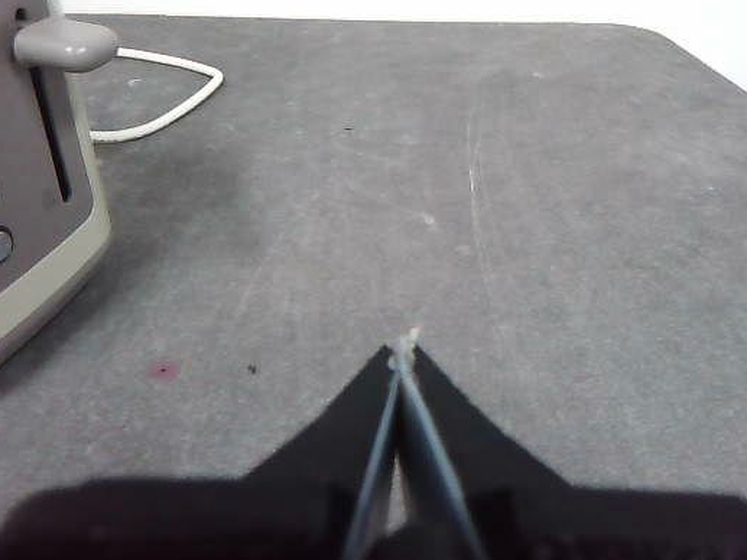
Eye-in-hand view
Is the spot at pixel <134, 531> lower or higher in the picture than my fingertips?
Lower.

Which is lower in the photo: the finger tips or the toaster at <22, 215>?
The finger tips.

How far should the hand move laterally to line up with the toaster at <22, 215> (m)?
0.151 meters left.

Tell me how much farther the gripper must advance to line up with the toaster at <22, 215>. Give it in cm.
12.5 centimeters.

